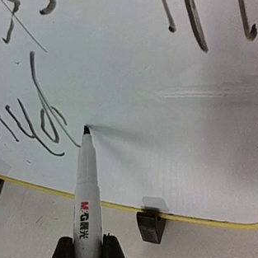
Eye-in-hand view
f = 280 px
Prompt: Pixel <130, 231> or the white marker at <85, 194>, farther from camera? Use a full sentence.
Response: Between pixel <130, 231> and the white marker at <85, 194>, the more distant from the lens is pixel <130, 231>.

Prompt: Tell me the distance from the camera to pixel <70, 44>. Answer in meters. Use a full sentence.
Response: Pixel <70, 44> appears at a camera distance of 0.104 m.

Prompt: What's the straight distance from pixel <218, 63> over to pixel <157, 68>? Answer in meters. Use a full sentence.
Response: The vector from pixel <218, 63> to pixel <157, 68> has a length of 0.022 m.

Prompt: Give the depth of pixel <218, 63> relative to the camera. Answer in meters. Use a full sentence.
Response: The distance between the camera and pixel <218, 63> comes out to 0.091 m.

